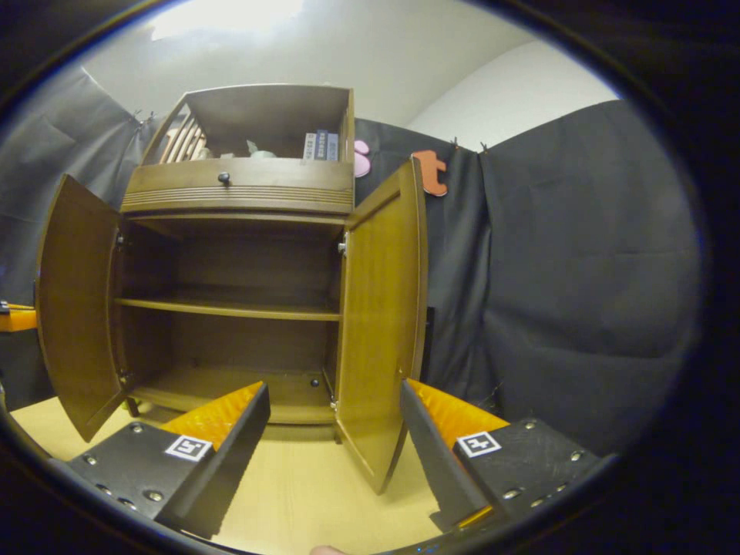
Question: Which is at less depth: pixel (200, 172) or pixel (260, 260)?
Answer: From the camera's viewpoint, the closer of pixel (200, 172) and pixel (260, 260) is pixel (200, 172).

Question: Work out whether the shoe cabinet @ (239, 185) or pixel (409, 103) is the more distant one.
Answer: Out of the shoe cabinet @ (239, 185) and pixel (409, 103), the one further from the camera is pixel (409, 103).

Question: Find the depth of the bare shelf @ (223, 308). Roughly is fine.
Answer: The depth of the bare shelf @ (223, 308) is 434 mm.

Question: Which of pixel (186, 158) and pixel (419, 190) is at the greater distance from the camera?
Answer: Out of pixel (186, 158) and pixel (419, 190), the one further from the camera is pixel (186, 158).

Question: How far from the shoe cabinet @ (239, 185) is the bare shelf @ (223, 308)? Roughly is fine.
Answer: The actual distance between the bare shelf @ (223, 308) and the shoe cabinet @ (239, 185) is close to 293 mm.

